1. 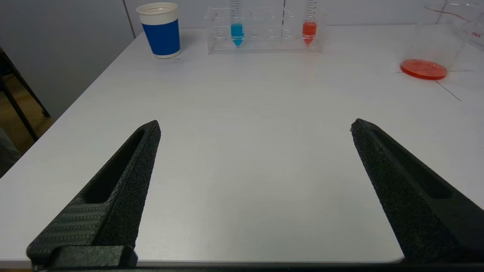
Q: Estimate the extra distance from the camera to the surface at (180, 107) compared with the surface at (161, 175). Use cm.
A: about 9.8 centimeters
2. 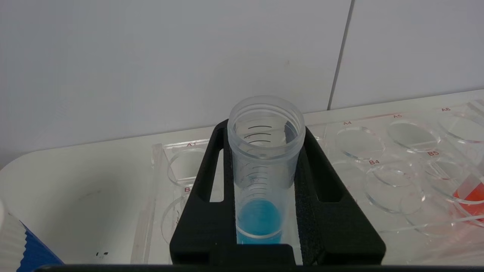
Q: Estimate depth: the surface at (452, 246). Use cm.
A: about 18.2 centimeters
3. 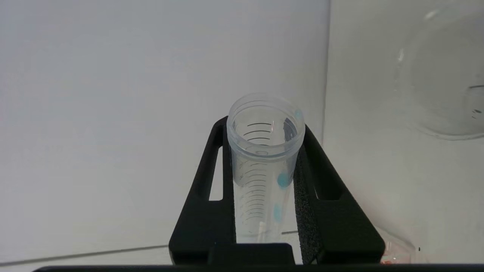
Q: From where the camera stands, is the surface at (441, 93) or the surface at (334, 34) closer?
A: the surface at (441, 93)
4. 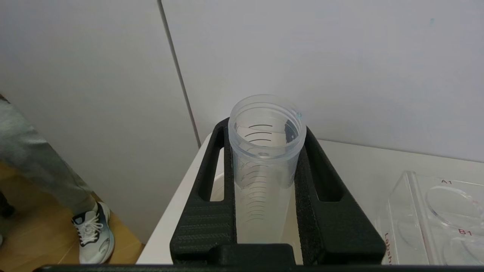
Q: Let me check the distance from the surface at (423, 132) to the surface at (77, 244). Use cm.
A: about 127.0 centimeters
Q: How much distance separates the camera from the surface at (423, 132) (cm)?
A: about 25.5 centimeters
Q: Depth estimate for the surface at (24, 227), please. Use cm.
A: about 113.3 centimeters
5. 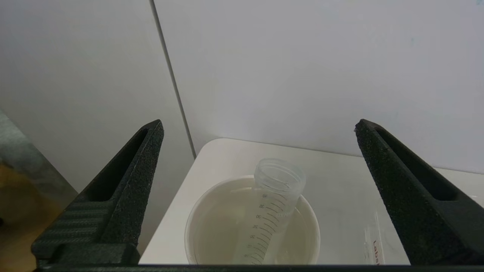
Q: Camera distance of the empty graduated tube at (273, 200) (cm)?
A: about 17.6 centimeters
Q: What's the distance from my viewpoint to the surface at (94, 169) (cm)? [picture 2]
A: about 26.3 centimeters
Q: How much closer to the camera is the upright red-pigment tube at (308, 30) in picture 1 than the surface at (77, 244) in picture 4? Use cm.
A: 54.3 centimeters
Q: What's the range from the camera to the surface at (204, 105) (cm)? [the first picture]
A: about 37.3 centimeters
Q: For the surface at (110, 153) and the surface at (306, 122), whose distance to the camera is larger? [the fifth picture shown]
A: the surface at (110, 153)
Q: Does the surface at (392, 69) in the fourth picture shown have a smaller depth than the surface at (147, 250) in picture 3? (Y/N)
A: Y
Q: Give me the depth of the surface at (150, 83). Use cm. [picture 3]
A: about 33.1 centimeters
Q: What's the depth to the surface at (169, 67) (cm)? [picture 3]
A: about 33.7 centimeters
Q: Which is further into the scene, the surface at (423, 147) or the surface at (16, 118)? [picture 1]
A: the surface at (16, 118)
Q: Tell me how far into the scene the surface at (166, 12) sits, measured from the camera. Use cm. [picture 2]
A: about 19.7 centimeters
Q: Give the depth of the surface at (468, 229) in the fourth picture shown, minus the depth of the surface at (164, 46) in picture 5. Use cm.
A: -12.5 centimeters
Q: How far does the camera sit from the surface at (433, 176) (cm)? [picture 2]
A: about 20.5 centimeters
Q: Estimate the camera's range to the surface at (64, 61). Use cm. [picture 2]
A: about 21.4 centimeters
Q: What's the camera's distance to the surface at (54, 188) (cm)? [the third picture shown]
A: about 30.2 centimeters
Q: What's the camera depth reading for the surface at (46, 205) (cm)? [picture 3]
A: about 30.0 centimeters
